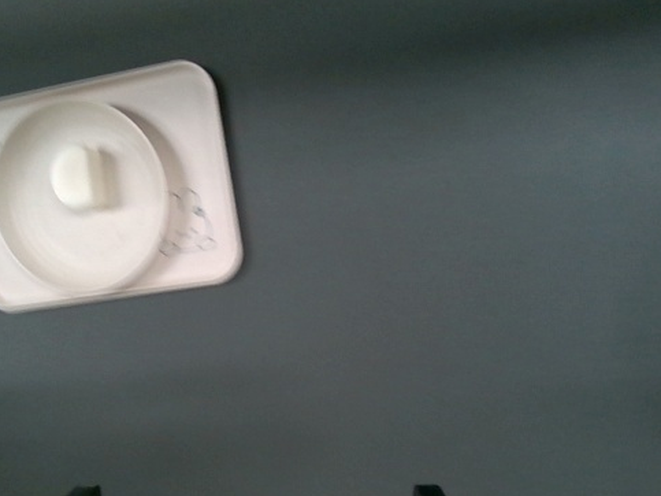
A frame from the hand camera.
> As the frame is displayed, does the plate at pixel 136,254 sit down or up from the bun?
Down
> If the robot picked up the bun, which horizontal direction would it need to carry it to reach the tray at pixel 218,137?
Right
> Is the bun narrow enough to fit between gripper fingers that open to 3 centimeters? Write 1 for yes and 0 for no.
0
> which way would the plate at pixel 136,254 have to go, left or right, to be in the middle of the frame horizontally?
Right
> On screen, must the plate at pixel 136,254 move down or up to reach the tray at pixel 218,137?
Up
